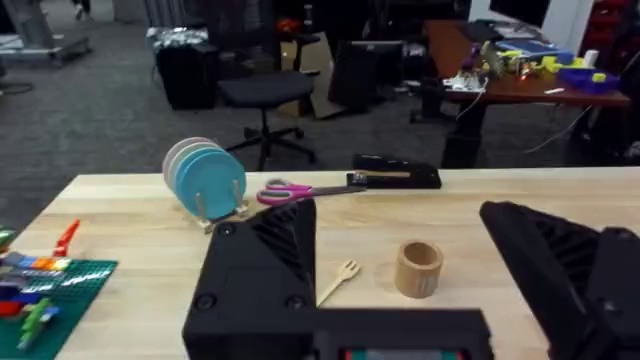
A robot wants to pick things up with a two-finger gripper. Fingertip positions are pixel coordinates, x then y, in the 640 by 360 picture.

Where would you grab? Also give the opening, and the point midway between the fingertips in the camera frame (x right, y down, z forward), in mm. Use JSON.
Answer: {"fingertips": [[389, 261], [447, 277]], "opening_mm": 79, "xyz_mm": [139, 119, 504]}

